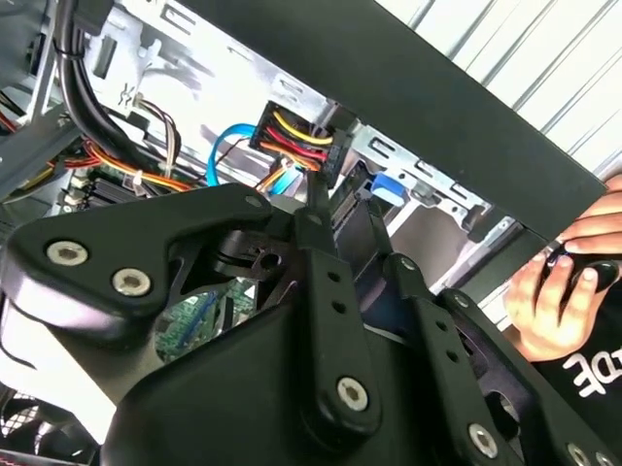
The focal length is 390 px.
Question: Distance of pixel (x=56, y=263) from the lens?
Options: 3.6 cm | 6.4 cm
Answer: 6.4 cm

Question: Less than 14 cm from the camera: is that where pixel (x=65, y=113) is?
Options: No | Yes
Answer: No

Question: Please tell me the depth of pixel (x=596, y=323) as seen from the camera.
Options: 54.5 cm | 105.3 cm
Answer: 54.5 cm

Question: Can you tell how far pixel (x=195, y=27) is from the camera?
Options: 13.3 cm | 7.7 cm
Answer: 13.3 cm

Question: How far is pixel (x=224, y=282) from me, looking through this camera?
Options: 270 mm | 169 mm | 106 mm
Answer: 106 mm

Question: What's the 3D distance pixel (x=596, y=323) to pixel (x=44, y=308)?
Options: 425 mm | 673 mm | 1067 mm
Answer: 673 mm

